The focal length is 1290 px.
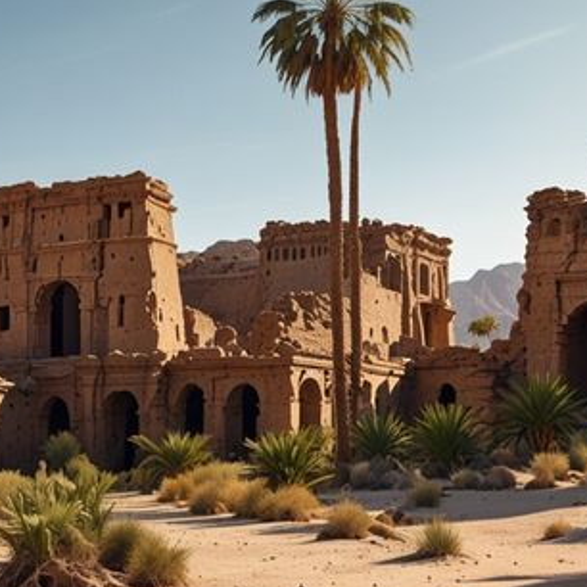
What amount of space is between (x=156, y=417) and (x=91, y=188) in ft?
31.6

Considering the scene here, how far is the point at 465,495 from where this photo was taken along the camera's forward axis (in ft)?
87.9

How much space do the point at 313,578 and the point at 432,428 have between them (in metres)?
14.6

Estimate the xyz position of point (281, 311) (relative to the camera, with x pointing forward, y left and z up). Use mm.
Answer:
(46171, 460, -669)

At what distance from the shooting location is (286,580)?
17.8 meters

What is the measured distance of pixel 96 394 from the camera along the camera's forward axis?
42642 millimetres

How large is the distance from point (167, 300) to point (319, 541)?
84.3 feet

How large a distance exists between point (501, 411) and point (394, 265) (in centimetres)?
2704

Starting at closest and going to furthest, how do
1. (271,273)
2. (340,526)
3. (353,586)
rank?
(353,586) → (340,526) → (271,273)

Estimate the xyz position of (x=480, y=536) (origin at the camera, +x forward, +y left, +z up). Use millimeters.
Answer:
(21827, -3168, -4110)

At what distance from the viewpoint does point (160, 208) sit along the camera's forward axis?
47.2 metres

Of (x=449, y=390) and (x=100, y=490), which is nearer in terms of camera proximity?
(x=100, y=490)

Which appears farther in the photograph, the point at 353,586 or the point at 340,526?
the point at 340,526

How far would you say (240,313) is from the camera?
203ft

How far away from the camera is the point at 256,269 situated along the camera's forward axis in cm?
6227

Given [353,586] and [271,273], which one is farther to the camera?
[271,273]

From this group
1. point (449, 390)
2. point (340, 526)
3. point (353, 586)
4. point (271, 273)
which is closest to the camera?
point (353, 586)

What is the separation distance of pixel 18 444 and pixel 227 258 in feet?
89.4

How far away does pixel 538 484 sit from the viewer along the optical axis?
27263mm

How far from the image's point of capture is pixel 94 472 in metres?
19.8

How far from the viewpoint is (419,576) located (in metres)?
17.9

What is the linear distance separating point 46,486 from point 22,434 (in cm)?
2501

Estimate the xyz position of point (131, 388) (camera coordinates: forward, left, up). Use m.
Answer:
(42.36, 5.36, -3.12)
